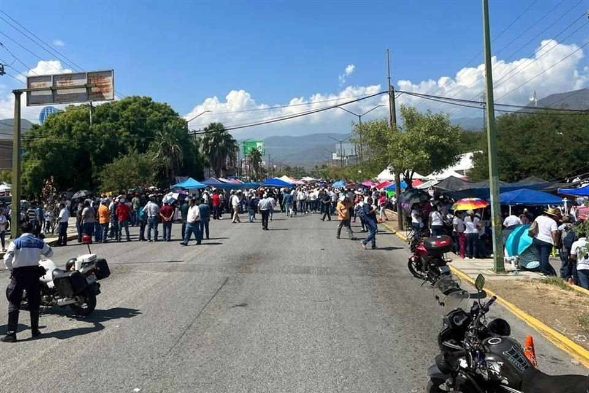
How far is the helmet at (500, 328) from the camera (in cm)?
401.2
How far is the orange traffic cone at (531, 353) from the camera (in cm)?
407.0
